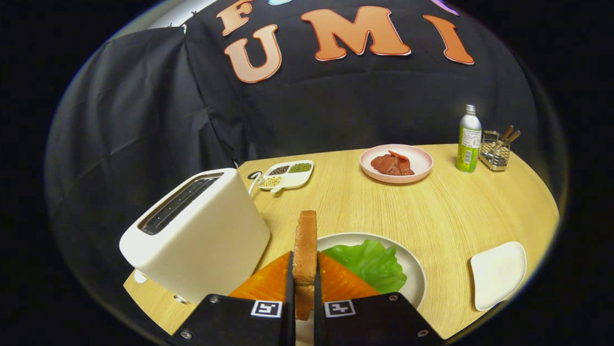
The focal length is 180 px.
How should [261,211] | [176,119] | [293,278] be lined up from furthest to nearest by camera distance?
[176,119] > [261,211] > [293,278]

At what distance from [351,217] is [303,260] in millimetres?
242

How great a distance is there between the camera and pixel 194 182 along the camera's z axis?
0.266m

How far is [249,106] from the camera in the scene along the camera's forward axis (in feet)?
2.729

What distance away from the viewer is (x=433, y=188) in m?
0.347

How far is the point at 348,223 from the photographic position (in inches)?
12.37

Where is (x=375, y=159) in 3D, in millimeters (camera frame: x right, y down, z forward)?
(204, -46, 507)

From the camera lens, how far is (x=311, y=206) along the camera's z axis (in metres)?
0.394

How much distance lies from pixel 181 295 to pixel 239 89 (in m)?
0.953

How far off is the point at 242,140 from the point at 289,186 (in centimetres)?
65.9

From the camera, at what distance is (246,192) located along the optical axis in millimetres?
251

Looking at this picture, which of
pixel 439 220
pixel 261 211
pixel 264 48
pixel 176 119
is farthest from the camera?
pixel 176 119

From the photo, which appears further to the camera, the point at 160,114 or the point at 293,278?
the point at 160,114

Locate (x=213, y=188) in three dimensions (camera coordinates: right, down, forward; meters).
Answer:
(-0.111, 0.020, 0.193)

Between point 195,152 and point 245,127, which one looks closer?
point 195,152

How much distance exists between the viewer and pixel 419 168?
0.431 m

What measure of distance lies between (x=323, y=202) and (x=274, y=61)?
2.299ft

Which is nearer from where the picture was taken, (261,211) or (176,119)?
(261,211)

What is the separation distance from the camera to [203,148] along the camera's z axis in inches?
33.62

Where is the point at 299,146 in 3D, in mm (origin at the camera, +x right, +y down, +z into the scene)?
(-38, -148, 869)

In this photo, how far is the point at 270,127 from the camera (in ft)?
2.847

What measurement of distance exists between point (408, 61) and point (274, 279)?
30.63 inches

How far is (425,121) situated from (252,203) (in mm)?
699
